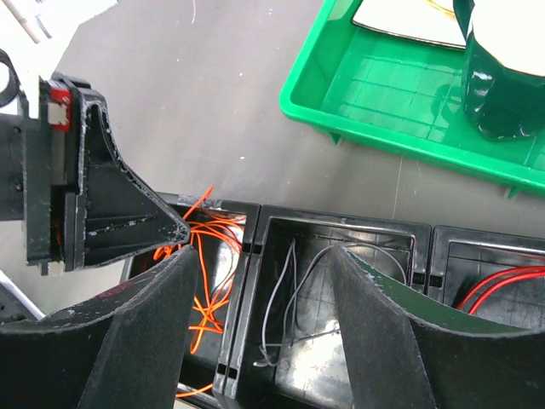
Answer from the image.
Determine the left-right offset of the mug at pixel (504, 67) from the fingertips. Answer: 5.2 inches right
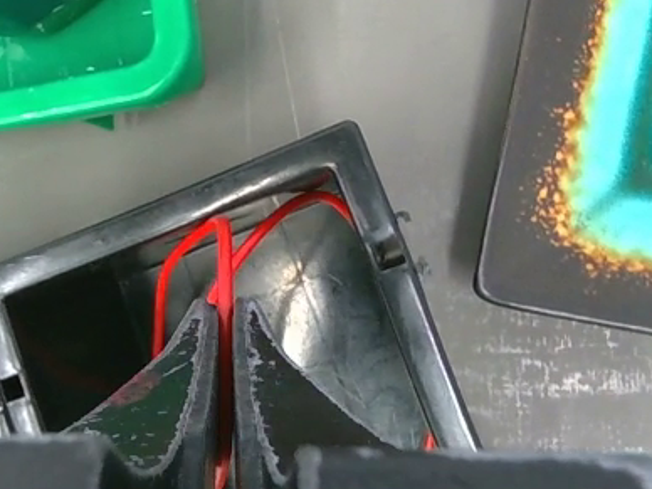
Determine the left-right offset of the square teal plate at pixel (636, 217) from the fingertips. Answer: 5.0 inches right
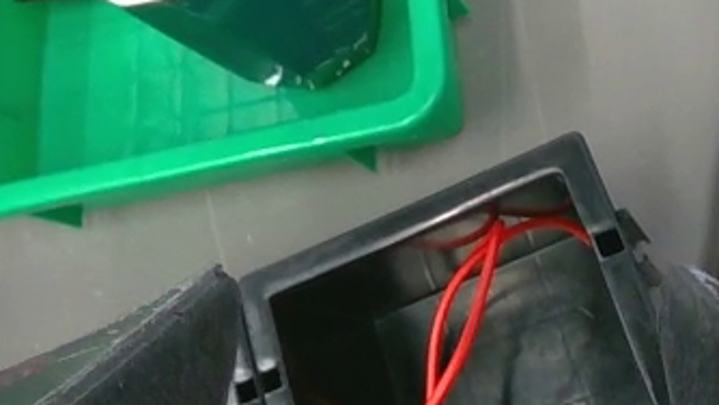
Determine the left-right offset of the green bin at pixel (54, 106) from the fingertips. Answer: 8.0 inches left
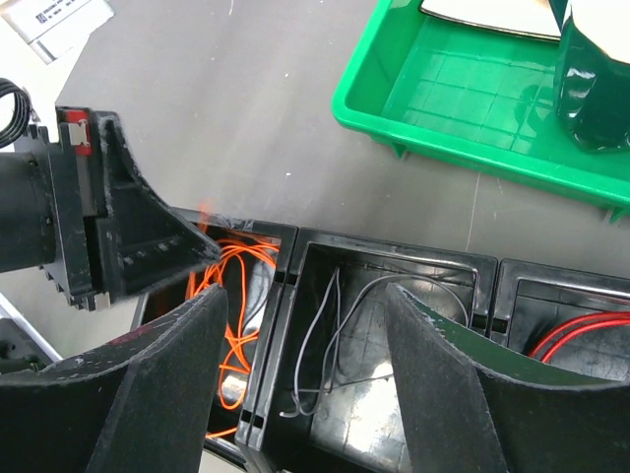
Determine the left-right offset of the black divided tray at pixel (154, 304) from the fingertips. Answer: 4.8 inches left
